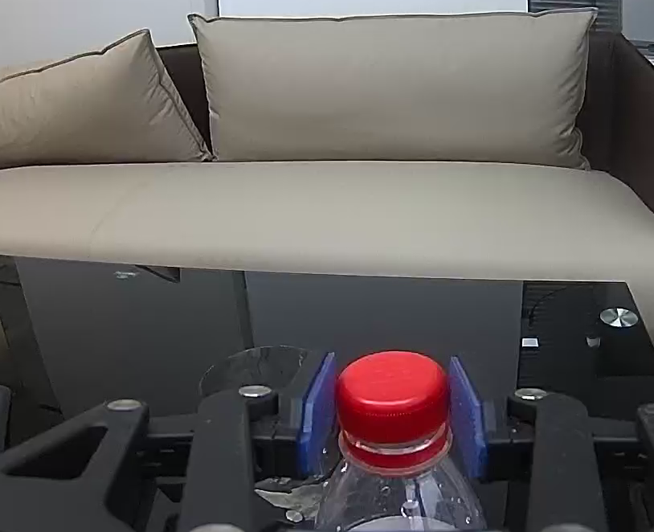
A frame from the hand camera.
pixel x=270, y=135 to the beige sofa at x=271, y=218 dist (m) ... 0.47
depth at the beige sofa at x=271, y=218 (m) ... 1.06
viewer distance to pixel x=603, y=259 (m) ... 0.84
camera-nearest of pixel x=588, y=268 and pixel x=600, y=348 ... pixel x=600, y=348
